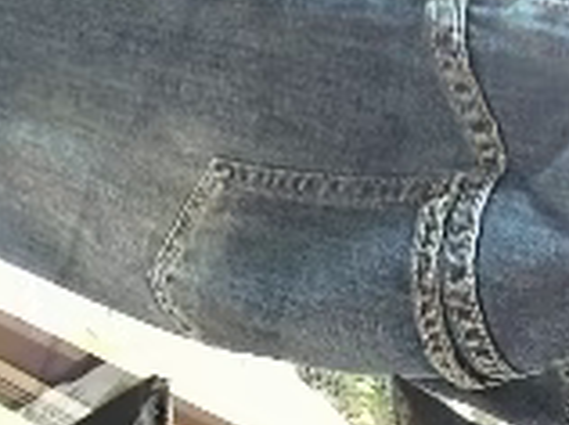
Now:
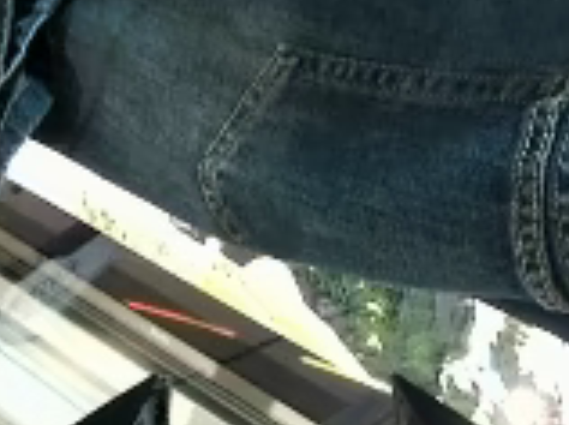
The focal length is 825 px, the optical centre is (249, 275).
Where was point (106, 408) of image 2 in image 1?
on the gripper
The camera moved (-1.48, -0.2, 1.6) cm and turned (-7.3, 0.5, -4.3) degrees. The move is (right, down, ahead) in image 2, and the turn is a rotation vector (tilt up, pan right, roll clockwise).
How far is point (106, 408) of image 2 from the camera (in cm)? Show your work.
Same point in image 1: it moves with the camera, so can't triangulate
Depth: about 17.3 cm
